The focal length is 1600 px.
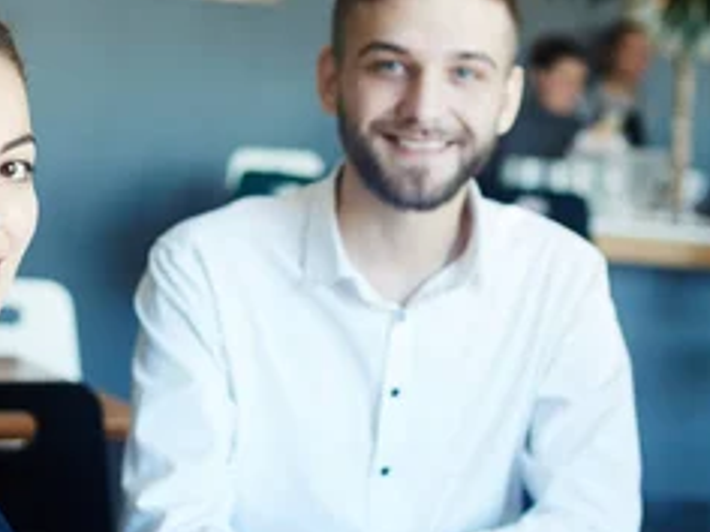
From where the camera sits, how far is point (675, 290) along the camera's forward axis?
5.24 metres

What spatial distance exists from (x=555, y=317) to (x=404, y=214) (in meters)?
0.25

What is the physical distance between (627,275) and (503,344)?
318 cm

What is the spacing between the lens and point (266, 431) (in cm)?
205

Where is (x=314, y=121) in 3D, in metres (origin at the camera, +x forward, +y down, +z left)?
(6.41, -0.57, 0.16)

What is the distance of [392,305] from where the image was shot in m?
2.08

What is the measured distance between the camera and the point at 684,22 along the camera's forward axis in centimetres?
558

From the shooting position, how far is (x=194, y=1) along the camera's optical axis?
619cm

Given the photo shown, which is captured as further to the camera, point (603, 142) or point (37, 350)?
point (603, 142)

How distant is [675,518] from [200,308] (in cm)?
359

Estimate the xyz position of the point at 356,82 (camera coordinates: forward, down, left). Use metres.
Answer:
(2.12, -0.24, 0.00)

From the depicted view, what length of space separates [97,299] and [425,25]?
420 cm

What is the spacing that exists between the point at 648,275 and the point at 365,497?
3333 millimetres

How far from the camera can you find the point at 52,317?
3496 mm

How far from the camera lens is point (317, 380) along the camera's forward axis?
6.77 ft

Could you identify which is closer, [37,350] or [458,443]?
[458,443]

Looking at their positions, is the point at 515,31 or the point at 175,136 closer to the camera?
the point at 515,31

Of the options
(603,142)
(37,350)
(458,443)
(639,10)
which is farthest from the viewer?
(639,10)

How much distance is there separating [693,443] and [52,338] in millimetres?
2644

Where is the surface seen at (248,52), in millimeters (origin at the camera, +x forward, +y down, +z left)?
(6300, -829, 410)

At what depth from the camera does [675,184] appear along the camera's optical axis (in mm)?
5489

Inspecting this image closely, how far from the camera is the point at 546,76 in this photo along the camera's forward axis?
5.92m

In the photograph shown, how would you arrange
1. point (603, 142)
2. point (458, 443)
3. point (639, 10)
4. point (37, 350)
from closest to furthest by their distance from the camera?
1. point (458, 443)
2. point (37, 350)
3. point (603, 142)
4. point (639, 10)
